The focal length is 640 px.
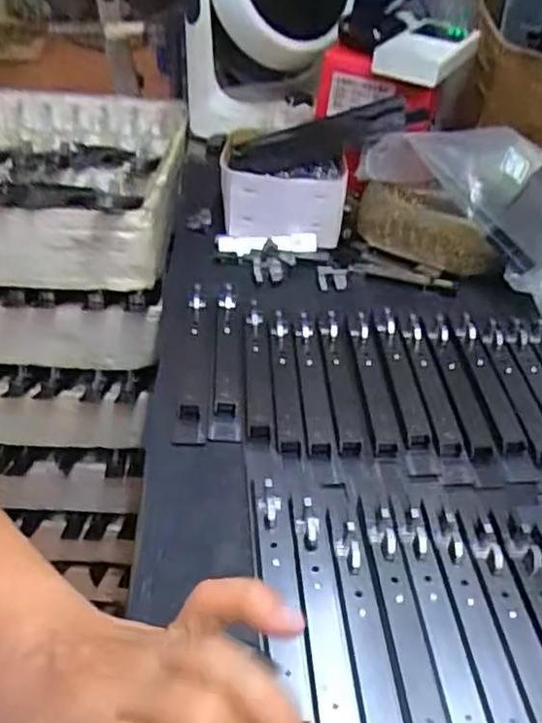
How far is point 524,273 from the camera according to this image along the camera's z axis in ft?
2.000

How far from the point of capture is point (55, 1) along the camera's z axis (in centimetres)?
146.3

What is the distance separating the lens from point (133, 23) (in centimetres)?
129.9

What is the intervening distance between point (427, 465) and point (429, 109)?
1.470 ft

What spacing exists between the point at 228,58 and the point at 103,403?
1.742 feet

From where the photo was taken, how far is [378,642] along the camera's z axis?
0.333 metres

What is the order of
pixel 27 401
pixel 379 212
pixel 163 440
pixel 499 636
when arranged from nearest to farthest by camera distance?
pixel 499 636 < pixel 163 440 < pixel 379 212 < pixel 27 401

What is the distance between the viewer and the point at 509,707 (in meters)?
0.309

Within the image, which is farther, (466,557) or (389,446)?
(389,446)

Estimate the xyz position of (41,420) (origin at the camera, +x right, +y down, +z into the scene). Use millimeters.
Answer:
(-285, 74, 788)

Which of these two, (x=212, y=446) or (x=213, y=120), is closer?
(x=212, y=446)

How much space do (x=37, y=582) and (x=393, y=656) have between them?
187 mm

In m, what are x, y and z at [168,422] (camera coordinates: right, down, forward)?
(-0.077, 0.046, 0.476)

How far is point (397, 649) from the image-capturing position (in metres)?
0.330

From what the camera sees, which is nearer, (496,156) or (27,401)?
(496,156)

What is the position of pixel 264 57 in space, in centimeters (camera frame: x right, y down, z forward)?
(-0.9, -39.7, 89.2)

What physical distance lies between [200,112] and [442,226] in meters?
0.501

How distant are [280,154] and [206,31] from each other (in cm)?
26.0

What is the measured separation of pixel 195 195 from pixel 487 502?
615 millimetres

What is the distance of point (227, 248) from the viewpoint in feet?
2.263

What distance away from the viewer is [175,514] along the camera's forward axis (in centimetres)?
41.3

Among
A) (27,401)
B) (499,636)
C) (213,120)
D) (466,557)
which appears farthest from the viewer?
(213,120)

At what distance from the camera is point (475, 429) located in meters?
0.481
